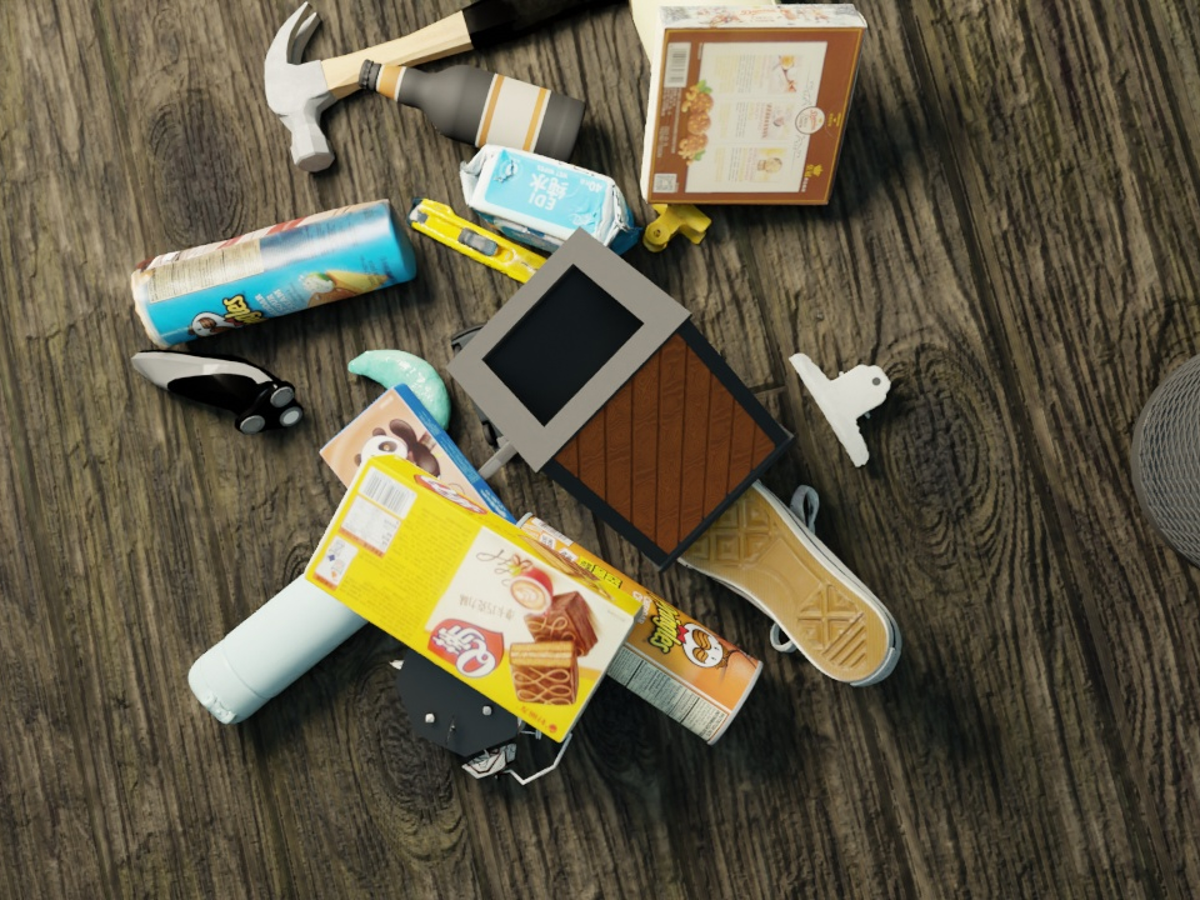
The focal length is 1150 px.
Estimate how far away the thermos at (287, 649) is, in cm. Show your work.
Edge pixels: (202, 705), (334, 598)
True size across the view ≈ 14.1 cm
Size in pixels = sqrt((334 - 202)^2 + (705 - 598)^2) = 170 px
Distance from the camera = focal length * true size / size in pixels = 1150 * 14.1 / 170 = 95.4 cm
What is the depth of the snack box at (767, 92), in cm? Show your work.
Edge pixels: (648, 103), (850, 103)
True size across the view ≈ 15.2 cm
Size in pixels = 850 - 648 = 202 px
Distance from the camera = focal length * true size / size in pixels = 1150 * 15.2 / 202 = 86.5 cm
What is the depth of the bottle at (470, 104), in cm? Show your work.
Edge pixels: (360, 73), (577, 136)
True size across the view ≈ 18.3 cm
Size in pixels = sqrt((577 - 360)^2 + (136 - 73)^2) = 226 px
Distance from the camera = focal length * true size / size in pixels = 1150 * 18.3 / 226 = 93.1 cm
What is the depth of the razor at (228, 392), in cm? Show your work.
Edge pixels: (152, 350), (292, 426)
True size across the view ≈ 13.7 cm
Size in pixels = sqrt((292 - 152)^2 + (426 - 350)^2) = 159 px
Distance from the camera = focal length * true size / size in pixels = 1150 * 13.7 / 159 = 99.1 cm
